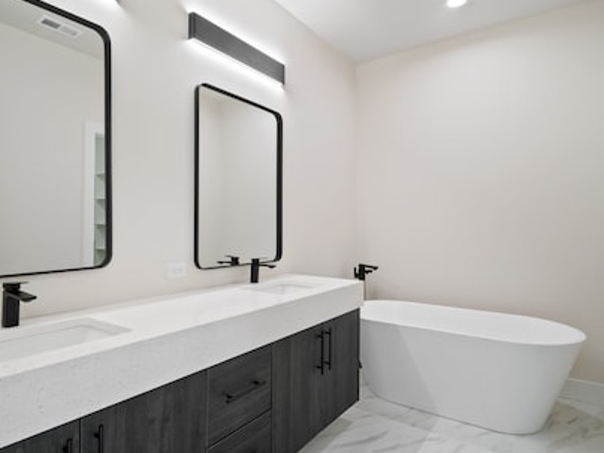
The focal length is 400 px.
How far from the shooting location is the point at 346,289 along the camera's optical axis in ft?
7.81

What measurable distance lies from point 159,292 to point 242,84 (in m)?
1.39

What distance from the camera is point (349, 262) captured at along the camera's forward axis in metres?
3.69

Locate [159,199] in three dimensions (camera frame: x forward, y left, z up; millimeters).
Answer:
(1961, 722, 133)

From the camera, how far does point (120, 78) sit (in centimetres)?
178

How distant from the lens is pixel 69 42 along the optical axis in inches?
63.2

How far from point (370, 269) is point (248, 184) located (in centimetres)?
139

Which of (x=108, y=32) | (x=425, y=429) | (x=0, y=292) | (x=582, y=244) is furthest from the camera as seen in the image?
(x=582, y=244)

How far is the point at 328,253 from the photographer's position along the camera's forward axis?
133 inches

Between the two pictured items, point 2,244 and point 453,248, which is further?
point 453,248

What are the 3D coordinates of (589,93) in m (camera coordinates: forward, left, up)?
(2.98, -1.98, 0.92)

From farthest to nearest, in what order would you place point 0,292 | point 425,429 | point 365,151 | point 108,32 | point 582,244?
point 365,151
point 582,244
point 425,429
point 108,32
point 0,292

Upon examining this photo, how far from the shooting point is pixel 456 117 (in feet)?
11.2

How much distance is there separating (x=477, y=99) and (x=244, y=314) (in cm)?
274

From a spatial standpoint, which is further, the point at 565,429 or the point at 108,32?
the point at 565,429

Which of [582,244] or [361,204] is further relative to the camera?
[361,204]

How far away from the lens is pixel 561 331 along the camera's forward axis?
9.03 ft

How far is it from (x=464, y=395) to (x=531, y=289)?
106 cm

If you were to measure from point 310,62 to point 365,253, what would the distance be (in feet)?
5.72

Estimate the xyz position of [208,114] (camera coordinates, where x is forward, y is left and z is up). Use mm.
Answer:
(2258, 541, 637)

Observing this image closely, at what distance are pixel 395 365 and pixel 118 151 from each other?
2215 mm

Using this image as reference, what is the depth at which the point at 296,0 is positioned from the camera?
279 cm

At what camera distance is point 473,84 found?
3345 mm
